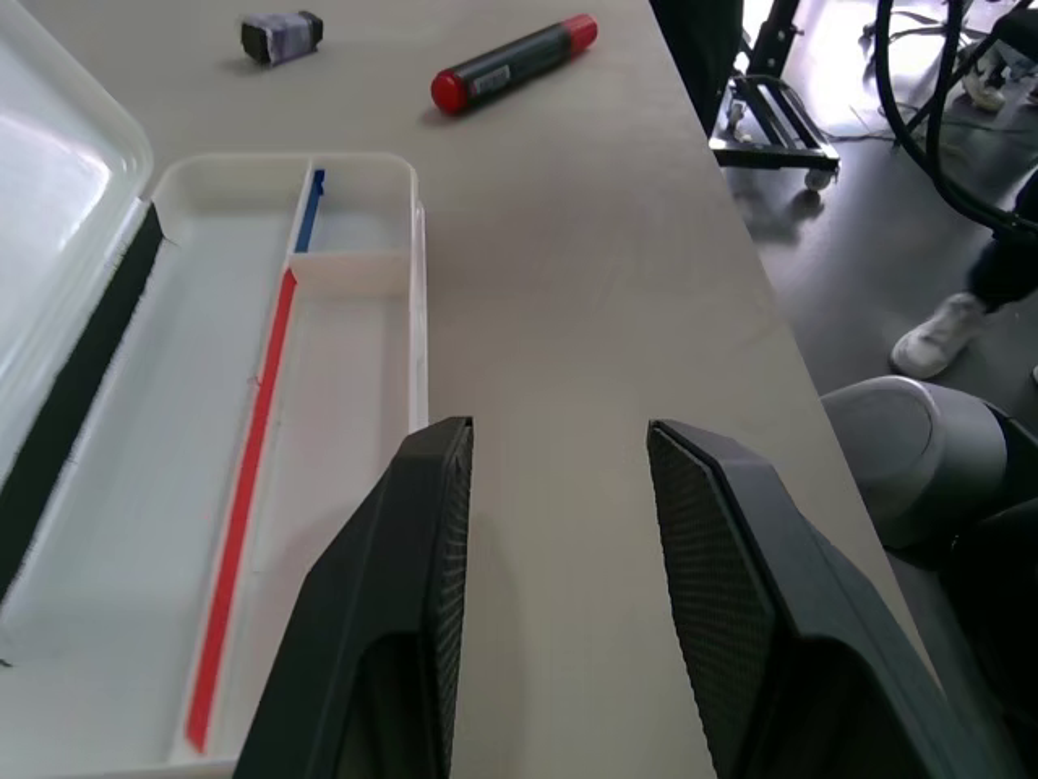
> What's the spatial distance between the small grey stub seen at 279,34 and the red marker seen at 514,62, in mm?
roughly 120mm
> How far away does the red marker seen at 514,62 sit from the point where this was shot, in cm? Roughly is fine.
roughly 32cm
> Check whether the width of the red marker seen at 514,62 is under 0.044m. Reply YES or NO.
YES
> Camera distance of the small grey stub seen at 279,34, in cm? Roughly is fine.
roughly 32cm
